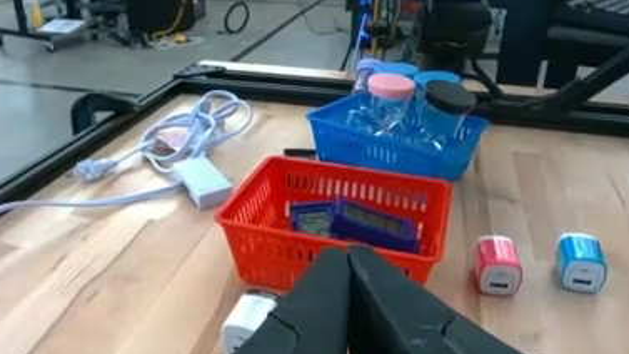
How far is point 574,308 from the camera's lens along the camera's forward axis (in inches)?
15.07

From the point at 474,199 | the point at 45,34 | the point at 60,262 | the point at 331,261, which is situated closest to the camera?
the point at 331,261

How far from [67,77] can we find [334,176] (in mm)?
3663

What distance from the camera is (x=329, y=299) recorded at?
7.9 centimetres

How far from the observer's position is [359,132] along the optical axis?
519 millimetres

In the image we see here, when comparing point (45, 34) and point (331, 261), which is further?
point (45, 34)

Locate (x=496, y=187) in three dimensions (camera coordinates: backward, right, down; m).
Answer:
(-0.541, 0.180, 0.011)

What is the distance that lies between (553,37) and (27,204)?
2.867 ft

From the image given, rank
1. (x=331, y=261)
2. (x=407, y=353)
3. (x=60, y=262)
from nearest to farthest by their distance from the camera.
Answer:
1. (x=407, y=353)
2. (x=331, y=261)
3. (x=60, y=262)

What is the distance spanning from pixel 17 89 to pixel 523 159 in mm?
3615

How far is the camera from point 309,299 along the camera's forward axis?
7.9 cm

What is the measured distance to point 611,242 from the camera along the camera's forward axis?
459 millimetres

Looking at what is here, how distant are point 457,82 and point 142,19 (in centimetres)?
438.7

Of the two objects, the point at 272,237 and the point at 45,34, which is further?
the point at 45,34

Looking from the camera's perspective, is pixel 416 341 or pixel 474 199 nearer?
pixel 416 341

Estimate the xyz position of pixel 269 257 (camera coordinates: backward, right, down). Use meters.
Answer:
(-0.371, -0.031, 0.055)

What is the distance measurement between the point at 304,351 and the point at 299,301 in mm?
15

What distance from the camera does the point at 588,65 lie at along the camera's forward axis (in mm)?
947

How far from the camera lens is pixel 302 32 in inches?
177.07

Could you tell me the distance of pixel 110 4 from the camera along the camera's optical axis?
15.026 feet

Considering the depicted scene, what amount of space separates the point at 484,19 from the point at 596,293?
0.372m

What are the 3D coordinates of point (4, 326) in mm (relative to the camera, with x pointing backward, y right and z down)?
(-348, -204, 98)

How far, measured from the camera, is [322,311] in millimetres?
75
